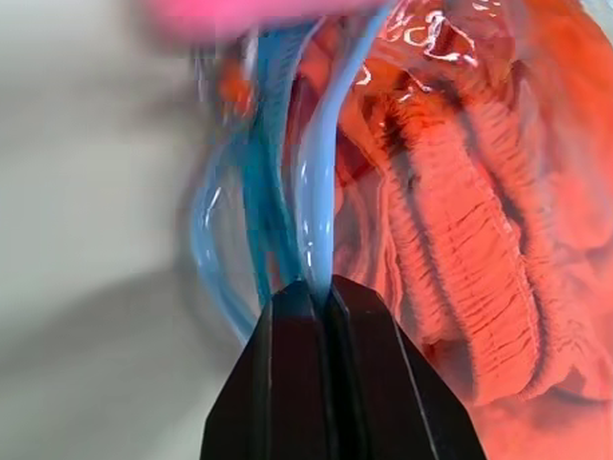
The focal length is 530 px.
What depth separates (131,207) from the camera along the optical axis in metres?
0.117

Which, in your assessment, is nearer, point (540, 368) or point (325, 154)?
point (325, 154)

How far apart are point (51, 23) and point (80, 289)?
0.195 feet

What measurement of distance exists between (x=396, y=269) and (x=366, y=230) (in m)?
0.012

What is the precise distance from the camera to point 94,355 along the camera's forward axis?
106 mm

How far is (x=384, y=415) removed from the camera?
63mm

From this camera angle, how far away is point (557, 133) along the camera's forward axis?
17.4 cm

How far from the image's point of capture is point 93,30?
0.396 ft

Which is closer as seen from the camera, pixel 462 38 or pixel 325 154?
pixel 325 154

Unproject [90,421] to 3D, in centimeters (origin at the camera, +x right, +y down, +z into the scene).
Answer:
(-4.3, 3.9, 10.3)

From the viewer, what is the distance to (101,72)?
12.0 centimetres

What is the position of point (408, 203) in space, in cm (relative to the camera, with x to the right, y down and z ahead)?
(2.4, -0.6, 12.9)

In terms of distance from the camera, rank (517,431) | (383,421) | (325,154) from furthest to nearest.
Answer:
(517,431) → (325,154) → (383,421)

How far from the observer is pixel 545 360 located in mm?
144

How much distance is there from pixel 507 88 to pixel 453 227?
0.174 feet

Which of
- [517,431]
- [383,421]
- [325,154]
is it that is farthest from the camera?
[517,431]

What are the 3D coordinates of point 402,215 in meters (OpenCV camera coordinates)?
(0.023, -0.003, 0.127)

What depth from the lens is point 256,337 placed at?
74 millimetres

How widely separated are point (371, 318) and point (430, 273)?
2.15 inches

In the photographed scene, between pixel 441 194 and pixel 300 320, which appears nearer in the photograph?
pixel 300 320

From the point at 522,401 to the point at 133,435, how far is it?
0.100 meters

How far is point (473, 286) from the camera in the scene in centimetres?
13.1

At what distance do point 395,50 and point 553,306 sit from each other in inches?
3.26
